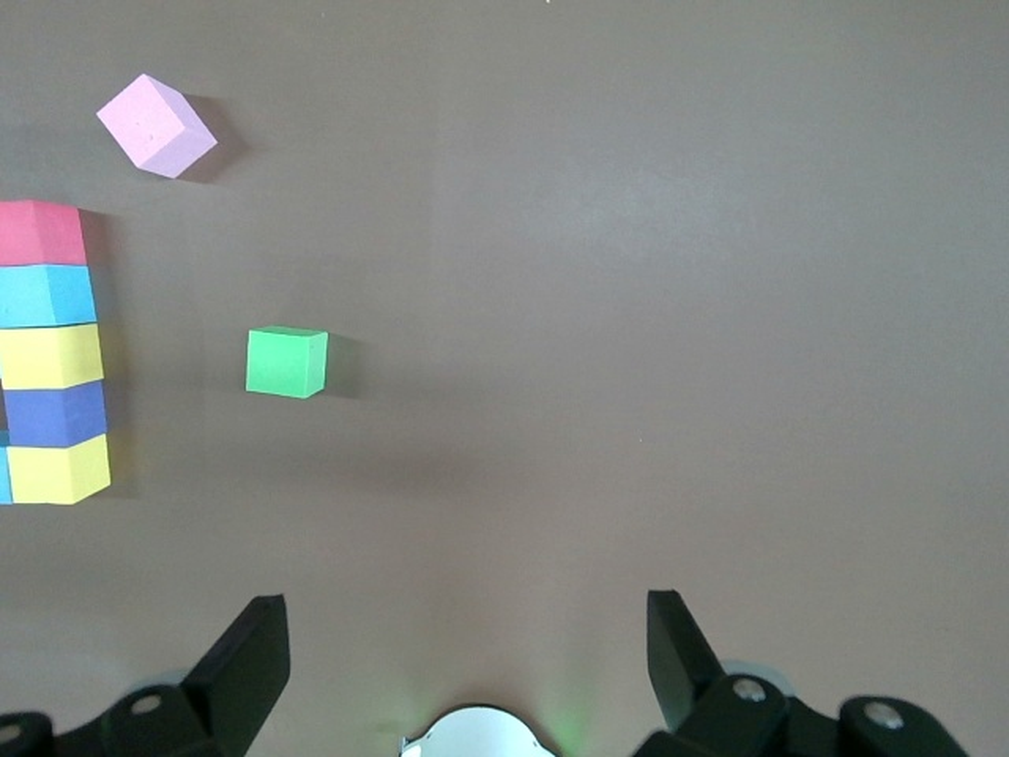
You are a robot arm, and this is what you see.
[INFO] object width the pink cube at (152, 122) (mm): 76
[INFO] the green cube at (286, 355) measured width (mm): 74
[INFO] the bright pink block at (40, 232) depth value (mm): 581
